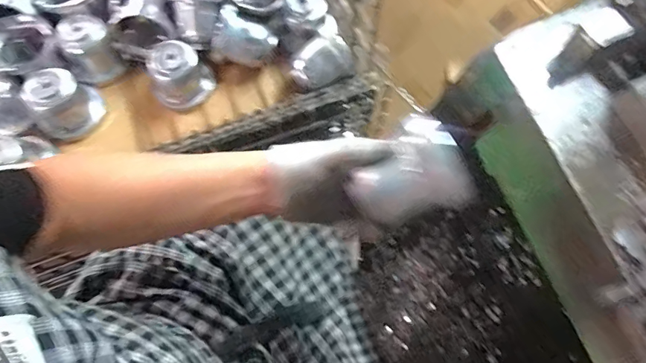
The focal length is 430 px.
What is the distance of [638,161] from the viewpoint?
0.413 m

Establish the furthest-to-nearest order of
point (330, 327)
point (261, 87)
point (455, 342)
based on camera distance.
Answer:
point (455, 342), point (261, 87), point (330, 327)

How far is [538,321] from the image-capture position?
1.010 m

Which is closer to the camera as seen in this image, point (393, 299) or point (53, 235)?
point (53, 235)

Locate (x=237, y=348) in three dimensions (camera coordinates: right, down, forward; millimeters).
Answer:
(-95, 184, 478)

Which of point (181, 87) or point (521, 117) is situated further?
point (181, 87)

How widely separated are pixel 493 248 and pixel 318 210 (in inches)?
32.83

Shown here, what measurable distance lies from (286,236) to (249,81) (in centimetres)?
26.8

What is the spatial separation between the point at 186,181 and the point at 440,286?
32.42 inches

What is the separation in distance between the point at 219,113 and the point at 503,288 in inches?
31.13

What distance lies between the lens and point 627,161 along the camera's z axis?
414 millimetres

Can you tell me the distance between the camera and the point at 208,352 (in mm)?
450

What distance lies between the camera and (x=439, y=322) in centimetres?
104.5

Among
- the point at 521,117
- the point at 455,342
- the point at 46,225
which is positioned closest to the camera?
the point at 46,225

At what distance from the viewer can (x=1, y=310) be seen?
0.237 m

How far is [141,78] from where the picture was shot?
687mm

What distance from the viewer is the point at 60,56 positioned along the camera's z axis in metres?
0.632

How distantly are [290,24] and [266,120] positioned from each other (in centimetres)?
15.8

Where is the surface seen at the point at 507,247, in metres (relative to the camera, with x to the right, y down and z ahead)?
(0.462, 0.165, 1.085)

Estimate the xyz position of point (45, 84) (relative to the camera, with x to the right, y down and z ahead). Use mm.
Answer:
(-379, -132, 592)

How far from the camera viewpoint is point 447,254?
1059 millimetres

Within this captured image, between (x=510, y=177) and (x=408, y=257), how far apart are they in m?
0.598

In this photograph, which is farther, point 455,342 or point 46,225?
point 455,342
